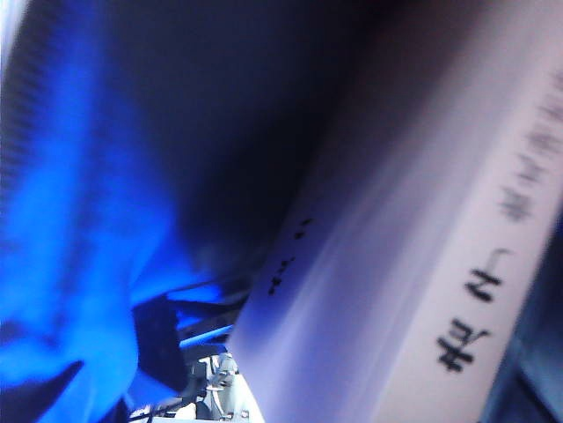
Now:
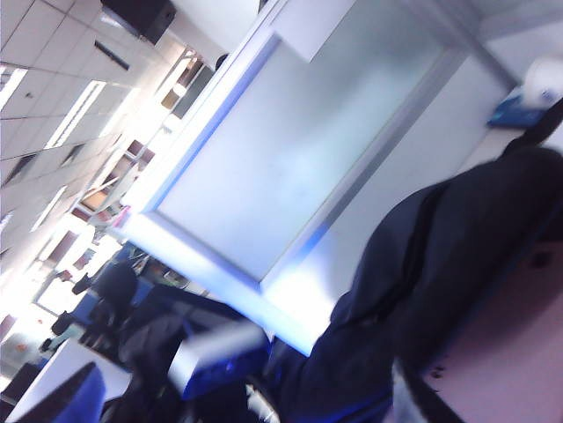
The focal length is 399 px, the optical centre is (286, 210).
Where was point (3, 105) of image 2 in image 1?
out of view
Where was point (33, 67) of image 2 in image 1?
out of view
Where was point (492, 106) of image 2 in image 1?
out of view
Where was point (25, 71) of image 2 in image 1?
out of view
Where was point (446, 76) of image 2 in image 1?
out of view
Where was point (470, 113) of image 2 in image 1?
out of view
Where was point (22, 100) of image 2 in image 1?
out of view
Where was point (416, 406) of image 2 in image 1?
on the gripper
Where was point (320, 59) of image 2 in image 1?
out of view
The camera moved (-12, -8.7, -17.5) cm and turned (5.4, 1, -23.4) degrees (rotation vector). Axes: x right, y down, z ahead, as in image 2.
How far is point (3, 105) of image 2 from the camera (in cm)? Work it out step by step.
In image 1: out of view, so can't triangulate
Depth by eye ≈ 359.5 cm
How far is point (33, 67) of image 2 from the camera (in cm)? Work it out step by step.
In image 1: out of view, so can't triangulate
Depth by eye ≈ 355.8 cm
